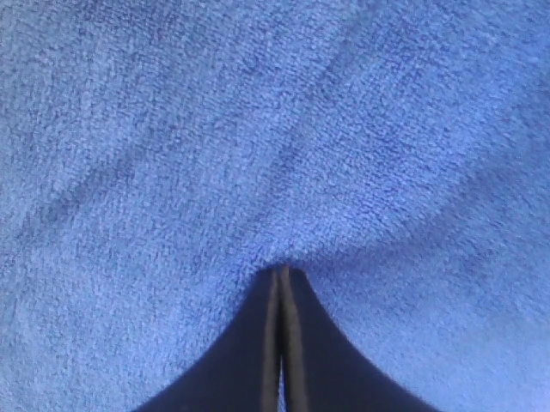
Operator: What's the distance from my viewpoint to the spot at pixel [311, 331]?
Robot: The spot at pixel [311, 331] sits about 8.3 cm away.
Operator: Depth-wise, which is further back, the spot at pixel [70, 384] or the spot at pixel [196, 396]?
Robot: The farther one is the spot at pixel [70, 384].
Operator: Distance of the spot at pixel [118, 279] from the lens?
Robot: The camera is 10.8 cm from the spot at pixel [118, 279].
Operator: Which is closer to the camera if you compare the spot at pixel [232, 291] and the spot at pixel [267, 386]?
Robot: The spot at pixel [267, 386], I think.
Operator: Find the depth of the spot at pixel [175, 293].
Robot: That's 11.1 cm.
